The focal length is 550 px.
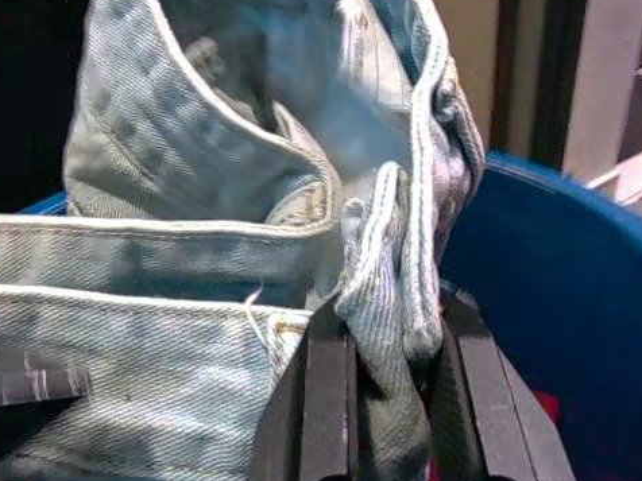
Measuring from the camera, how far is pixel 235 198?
0.537ft

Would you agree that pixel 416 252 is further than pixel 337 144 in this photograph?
No

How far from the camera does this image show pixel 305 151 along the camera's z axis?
0.486ft

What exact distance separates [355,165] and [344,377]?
7.8cm

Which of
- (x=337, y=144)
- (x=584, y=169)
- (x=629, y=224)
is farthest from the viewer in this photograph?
(x=584, y=169)

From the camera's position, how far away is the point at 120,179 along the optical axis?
0.567ft

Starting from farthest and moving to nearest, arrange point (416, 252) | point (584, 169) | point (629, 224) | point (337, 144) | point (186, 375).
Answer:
point (584, 169)
point (629, 224)
point (337, 144)
point (186, 375)
point (416, 252)

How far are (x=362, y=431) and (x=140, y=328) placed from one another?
2.34 inches

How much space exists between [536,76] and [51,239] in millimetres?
988

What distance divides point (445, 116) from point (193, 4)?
9.3 cm

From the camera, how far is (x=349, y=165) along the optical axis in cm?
14.8

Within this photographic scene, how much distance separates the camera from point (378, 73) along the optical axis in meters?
0.12

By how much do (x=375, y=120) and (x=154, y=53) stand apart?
63 millimetres

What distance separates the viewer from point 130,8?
0.15m

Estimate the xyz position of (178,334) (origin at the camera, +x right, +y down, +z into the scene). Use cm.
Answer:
(-3.1, 2.1, 12.1)

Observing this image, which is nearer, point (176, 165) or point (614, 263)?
point (176, 165)

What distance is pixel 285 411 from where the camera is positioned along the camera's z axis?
0.256 ft

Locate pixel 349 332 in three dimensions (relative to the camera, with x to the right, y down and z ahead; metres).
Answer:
(0.005, 0.015, 0.088)

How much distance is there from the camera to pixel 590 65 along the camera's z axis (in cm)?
100.2

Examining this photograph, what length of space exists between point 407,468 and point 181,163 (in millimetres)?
109

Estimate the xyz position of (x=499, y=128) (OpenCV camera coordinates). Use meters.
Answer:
(0.323, -0.203, 0.987)

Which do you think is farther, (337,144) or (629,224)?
(629,224)

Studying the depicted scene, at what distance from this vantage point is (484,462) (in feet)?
0.23
